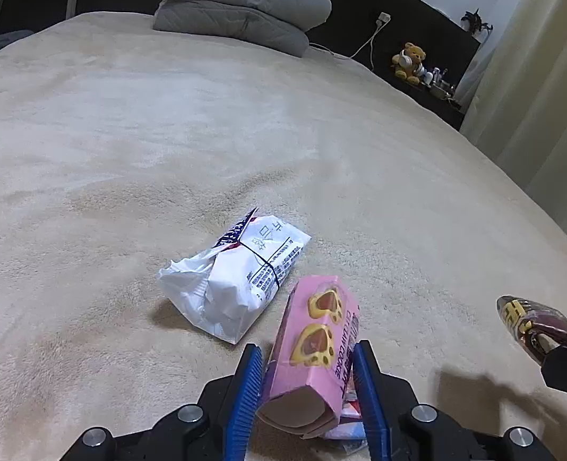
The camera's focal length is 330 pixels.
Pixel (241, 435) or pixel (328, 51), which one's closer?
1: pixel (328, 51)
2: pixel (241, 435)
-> 2
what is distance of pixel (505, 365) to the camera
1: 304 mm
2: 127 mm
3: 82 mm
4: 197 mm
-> 4
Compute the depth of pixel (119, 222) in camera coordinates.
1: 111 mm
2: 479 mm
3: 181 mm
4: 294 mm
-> 3
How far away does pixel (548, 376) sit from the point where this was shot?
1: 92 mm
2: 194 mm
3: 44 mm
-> 1
